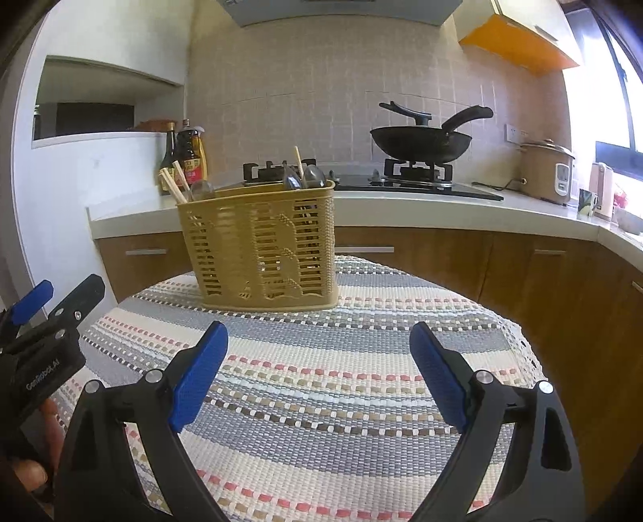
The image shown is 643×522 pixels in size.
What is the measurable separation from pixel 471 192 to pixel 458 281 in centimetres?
22.7

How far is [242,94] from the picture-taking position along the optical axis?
2.729 ft

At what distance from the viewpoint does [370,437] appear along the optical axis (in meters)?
0.148

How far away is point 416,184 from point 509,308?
1.339ft

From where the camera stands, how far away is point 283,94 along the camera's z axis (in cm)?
83.2

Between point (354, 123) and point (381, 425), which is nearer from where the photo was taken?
point (381, 425)

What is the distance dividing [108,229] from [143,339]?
42.0cm

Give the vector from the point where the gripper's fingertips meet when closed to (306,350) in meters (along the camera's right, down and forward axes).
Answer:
(-0.015, 0.054, 0.111)

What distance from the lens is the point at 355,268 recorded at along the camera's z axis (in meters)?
0.392

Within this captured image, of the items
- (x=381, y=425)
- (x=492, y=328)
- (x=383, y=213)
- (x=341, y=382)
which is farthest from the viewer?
(x=383, y=213)

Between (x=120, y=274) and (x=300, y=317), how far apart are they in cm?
58.2

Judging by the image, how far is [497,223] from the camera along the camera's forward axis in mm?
392

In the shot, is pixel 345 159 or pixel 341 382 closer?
pixel 341 382

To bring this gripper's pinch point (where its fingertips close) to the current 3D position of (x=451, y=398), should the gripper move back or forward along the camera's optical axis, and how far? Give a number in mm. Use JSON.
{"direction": "back", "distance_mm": 62}

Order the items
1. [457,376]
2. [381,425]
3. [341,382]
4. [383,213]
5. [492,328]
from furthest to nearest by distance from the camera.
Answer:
[383,213] > [492,328] > [341,382] > [381,425] > [457,376]

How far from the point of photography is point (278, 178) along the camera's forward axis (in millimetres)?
655

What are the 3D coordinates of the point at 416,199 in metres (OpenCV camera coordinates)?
(0.165, -0.106, 0.394)

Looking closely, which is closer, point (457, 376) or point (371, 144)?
point (457, 376)

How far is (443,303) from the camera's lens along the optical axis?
0.288m

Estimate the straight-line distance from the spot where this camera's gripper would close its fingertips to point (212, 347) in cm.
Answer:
5.9

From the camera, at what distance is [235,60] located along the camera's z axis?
0.761 m

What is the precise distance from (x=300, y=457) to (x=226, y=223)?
0.773 ft

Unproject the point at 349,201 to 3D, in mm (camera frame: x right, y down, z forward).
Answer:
(48, -99, 404)

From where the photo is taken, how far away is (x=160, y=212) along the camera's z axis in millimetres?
430

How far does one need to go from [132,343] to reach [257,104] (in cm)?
97.2

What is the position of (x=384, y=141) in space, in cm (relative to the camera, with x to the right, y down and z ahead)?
(18.0, -33.7, 62.5)

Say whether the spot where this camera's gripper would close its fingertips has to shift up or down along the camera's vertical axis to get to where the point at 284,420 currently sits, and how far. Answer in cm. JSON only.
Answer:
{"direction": "down", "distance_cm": 9.0}
